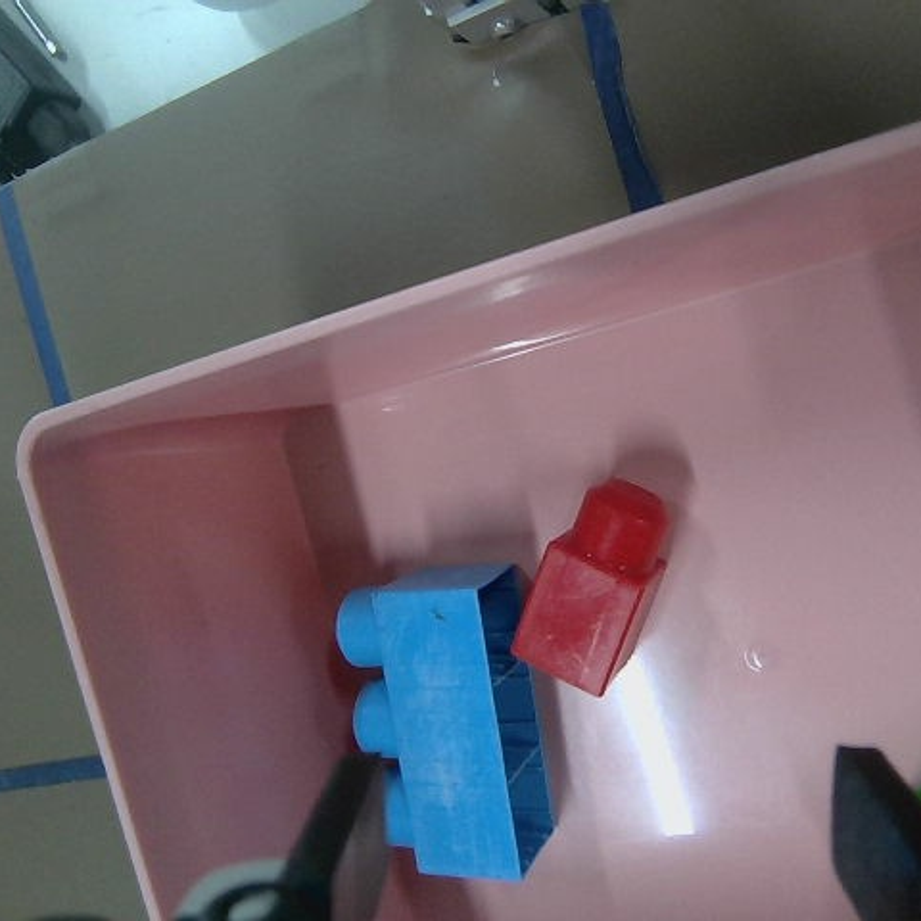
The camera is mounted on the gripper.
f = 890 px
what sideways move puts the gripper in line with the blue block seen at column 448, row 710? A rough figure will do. 0.04m left.
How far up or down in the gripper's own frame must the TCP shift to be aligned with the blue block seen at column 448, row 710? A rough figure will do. 0.04m down.
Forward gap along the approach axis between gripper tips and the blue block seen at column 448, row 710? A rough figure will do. 0.12m.
